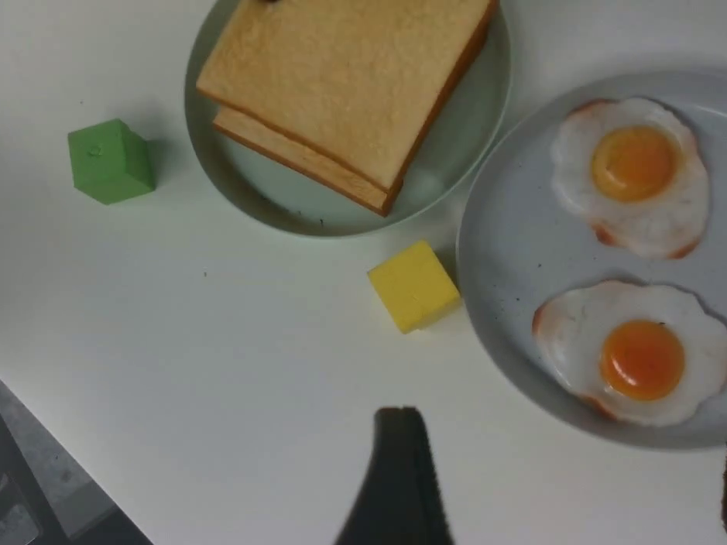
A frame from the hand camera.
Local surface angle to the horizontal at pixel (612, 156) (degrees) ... 9°
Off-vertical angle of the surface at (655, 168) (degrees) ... 77°
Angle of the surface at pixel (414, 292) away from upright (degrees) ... 89°
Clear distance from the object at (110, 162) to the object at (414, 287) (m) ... 0.151m
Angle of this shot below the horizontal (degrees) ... 75°
